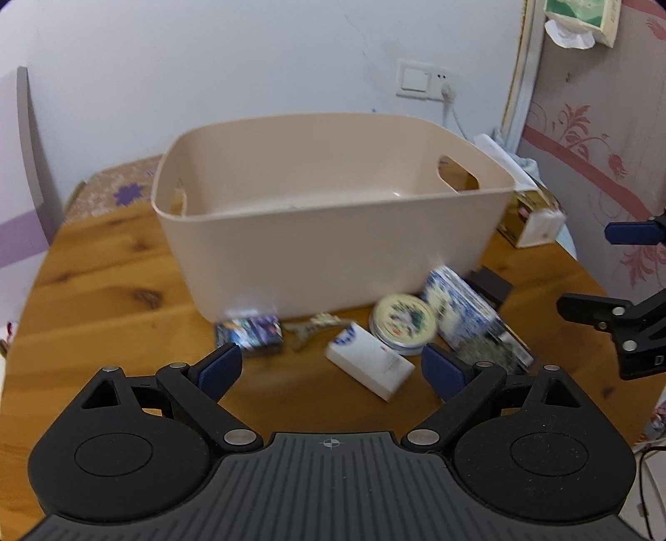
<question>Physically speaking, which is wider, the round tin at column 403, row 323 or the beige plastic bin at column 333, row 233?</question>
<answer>The beige plastic bin.</answer>
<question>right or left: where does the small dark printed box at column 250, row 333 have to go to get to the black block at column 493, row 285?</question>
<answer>Right.</answer>
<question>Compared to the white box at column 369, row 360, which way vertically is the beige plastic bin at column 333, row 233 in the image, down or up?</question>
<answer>Up.</answer>
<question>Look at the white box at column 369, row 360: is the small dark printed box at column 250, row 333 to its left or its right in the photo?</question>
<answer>Left.</answer>
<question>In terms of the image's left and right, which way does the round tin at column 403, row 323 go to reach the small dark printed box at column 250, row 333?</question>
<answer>Left.</answer>
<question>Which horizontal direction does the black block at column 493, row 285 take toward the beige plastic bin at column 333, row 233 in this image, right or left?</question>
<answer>Left.</answer>
